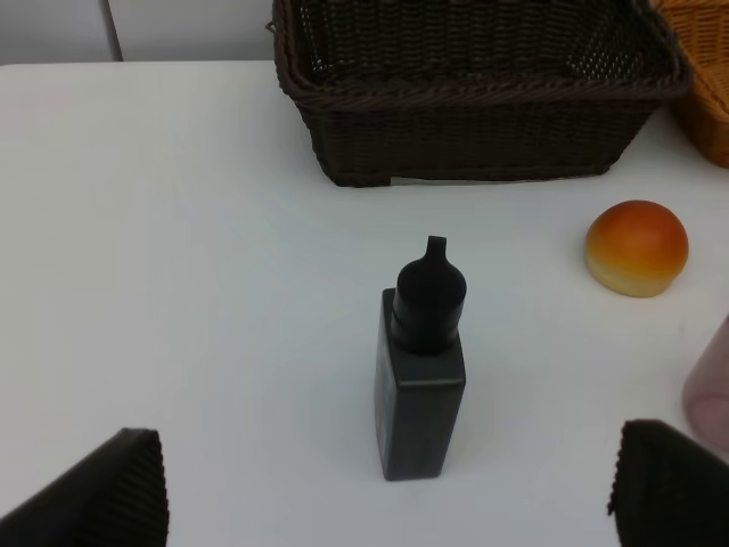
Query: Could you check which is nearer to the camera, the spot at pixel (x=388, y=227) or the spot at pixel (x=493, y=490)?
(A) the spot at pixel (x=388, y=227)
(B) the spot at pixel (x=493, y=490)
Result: (B)
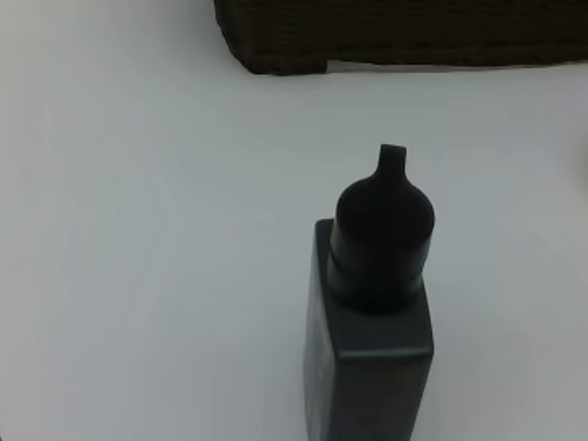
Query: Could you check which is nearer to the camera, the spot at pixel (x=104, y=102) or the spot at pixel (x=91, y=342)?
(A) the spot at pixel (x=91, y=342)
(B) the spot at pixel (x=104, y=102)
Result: (A)
